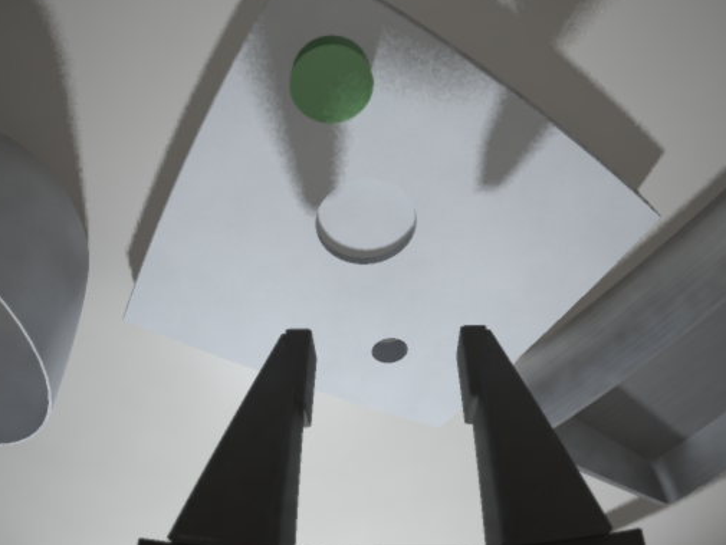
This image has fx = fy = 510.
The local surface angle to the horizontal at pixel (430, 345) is 0 degrees.
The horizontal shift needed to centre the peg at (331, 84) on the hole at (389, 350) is 11.0 cm.
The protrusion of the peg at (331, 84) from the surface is 1.2 cm.
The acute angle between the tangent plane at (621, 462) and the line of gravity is 0 degrees.
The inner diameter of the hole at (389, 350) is 1.4 cm.
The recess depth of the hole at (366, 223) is 0.4 cm.
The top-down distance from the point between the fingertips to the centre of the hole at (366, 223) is 1.8 cm.
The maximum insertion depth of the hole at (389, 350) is 1.1 cm.
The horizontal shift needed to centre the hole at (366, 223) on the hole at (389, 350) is 6.0 cm.
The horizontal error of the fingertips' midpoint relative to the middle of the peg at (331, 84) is 6.8 cm.
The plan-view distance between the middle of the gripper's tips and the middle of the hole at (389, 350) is 4.2 cm.
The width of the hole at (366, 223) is 3.2 cm.
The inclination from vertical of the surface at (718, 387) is 90 degrees.
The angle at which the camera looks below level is 52 degrees.
